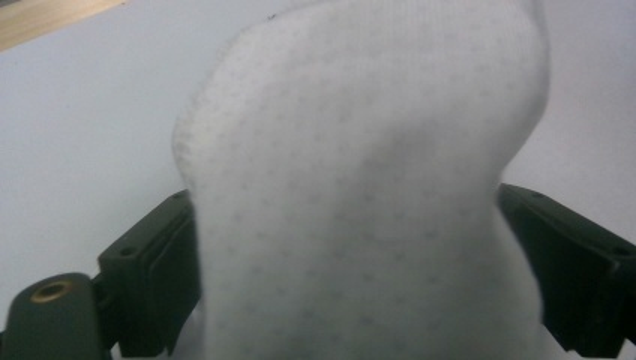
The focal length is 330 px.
Distance, the spot at (x=54, y=201) to the spot at (x=122, y=191)?
a) 2.5 inches b) 1.2 inches

b

How far is the spot at (x=600, y=198) located from the spot at (x=66, y=41)?
a) 12.3 inches b) 26.0 inches

a

quick check: the spot at (x=600, y=198) or the spot at (x=564, y=308) closer to cam?
a) the spot at (x=600, y=198) b) the spot at (x=564, y=308)

b

I want to know how far the spot at (x=56, y=87) is from the spot at (x=564, y=308).
a) 19.8 inches b) 9.8 inches c) 40.0 inches d) 80.9 inches

b

So how far away from us is the spot at (x=122, y=191) in this picture?
a) 16.8 inches b) 5.9 inches c) 10.0 inches

b

Guess how far the spot at (x=54, y=201) is from the lens.
a) 11.9 inches b) 5.8 inches

b

What depth would a depth sensor at the camera report for the spot at (x=56, y=87)?
a) 4.1 inches b) 7.3 inches

b

how far away is the spot at (x=66, y=41) from the camera in this shot
a) 4.8 inches b) 8.1 inches c) 13.8 inches

b

